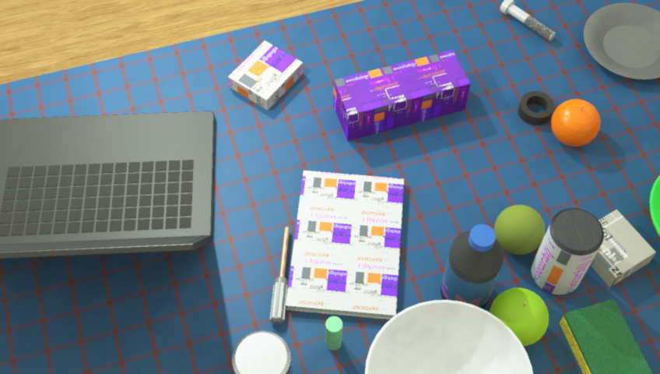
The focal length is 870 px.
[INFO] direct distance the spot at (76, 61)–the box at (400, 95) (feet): 4.5
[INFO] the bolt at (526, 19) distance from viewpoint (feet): 4.5
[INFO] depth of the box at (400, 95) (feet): 4.1
